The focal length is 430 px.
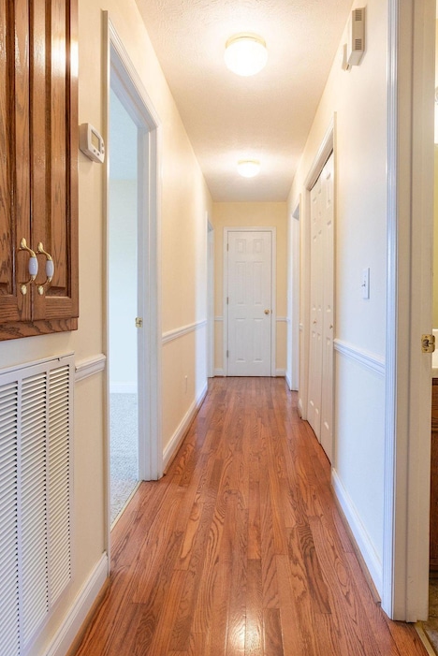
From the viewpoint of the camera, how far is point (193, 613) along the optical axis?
4.80ft

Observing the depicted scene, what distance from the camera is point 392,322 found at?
4.43ft

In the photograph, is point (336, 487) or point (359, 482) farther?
point (336, 487)

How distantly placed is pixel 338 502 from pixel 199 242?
2892 mm

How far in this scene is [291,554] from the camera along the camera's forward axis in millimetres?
1783

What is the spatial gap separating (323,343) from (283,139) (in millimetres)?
1883

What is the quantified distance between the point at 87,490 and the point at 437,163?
81.2 inches

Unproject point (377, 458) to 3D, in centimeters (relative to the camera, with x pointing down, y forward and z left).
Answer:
(47, 157, -58)

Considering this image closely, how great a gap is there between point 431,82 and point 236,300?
4.72m

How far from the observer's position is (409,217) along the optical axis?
1301 millimetres

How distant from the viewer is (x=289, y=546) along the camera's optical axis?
1.84 meters

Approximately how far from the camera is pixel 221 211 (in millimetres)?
5922

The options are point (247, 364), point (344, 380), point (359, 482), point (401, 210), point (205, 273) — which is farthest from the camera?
point (247, 364)

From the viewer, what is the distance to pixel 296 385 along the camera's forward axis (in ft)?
16.1

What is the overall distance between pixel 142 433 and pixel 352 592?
137 cm

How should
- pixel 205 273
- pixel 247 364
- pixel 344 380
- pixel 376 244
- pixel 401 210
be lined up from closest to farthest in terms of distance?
1. pixel 401 210
2. pixel 376 244
3. pixel 344 380
4. pixel 205 273
5. pixel 247 364

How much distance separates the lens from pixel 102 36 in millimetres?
1580

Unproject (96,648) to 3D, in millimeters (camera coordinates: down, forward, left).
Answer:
(930, 1335, 350)

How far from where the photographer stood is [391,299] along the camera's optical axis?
136 cm

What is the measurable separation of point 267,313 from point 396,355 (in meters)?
4.60

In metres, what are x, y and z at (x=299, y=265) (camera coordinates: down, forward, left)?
(-0.64, 4.28, -0.83)

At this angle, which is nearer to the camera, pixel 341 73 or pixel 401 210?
pixel 401 210

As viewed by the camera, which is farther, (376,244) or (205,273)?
(205,273)
